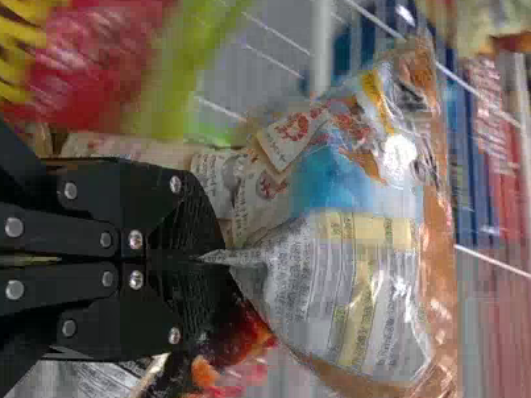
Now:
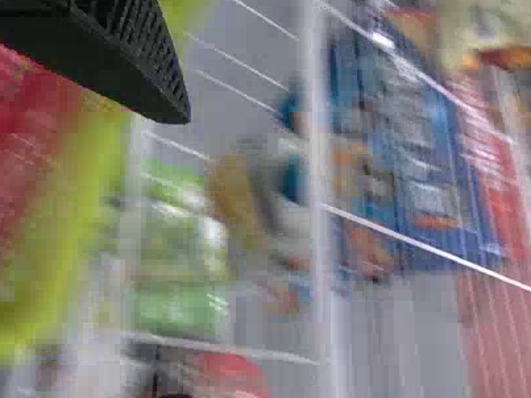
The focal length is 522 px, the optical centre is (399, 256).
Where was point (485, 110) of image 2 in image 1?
[501, 93]
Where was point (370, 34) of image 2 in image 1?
[391, 13]
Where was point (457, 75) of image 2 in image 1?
[474, 60]
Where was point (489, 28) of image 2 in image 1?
[507, 14]
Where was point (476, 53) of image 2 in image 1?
[493, 39]
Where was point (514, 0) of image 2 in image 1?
out of view
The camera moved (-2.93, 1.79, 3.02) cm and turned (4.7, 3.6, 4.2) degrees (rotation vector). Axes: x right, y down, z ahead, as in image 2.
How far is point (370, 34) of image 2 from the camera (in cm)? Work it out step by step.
Match in image 1: (391, 13)
Lens distortion: small
Without the rotation = (391, 13) rotated by (-4.7, -3.6, -4.2) degrees = (343, 65)
Disparity in y = 65 - 34 = 31 px
Pixels from centre = 65 - 256 = -191 px
Depth = (focal length * move down - pixels from centre * move ahead) / disparity = (522 * 1.79 - (-191) * 3.02) / 31 = (934.38 - (-576.82)) / 31 = 1511.2 / 31 = 48.7 cm
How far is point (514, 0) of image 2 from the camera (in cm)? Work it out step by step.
Match in image 1: out of view, so can't triangulate
Depth ≈ 44.1 cm
